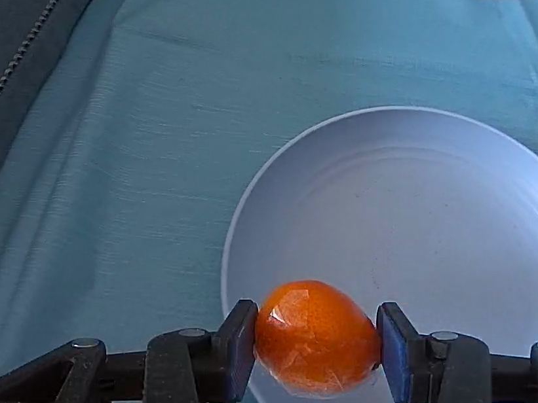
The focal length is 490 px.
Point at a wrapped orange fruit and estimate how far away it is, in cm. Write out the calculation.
Location: (317, 337)
Edges: (278, 381), (351, 300)
Size in the image = sqrt((351 - 278)^2 + (381 - 300)^2) = 109 px
Real size ≈ 3.1 cm
Depth = focal length * real size / size in the image = 490 * 3.1 / 109 = 13.9 cm
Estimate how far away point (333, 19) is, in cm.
33.1
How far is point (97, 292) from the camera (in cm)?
21.0
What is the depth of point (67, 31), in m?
0.300
